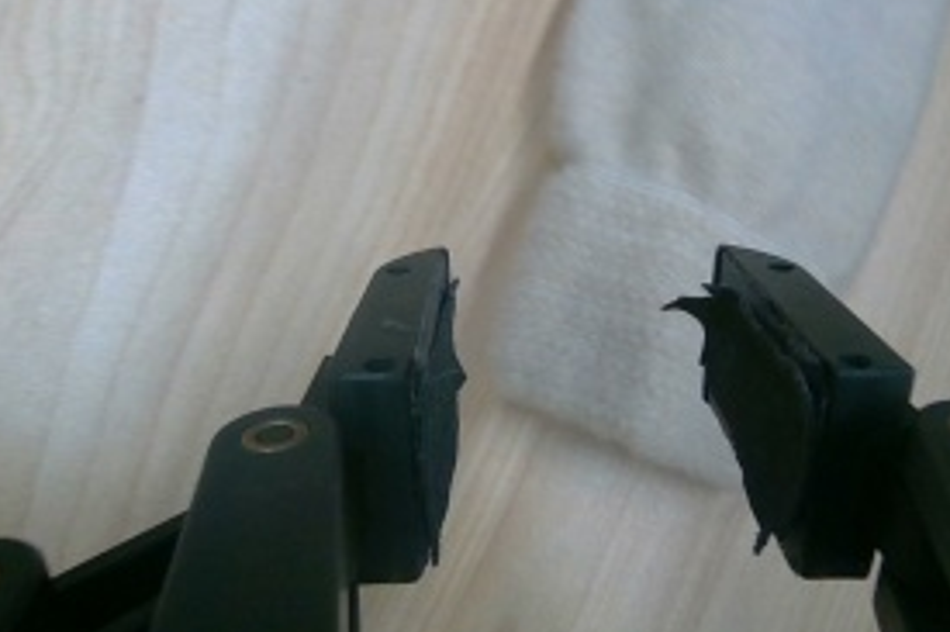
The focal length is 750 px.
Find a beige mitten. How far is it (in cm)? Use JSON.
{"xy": [747, 56], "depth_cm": 16.1}
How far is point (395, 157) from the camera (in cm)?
17.7
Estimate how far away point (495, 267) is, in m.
0.178
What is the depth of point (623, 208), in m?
0.160
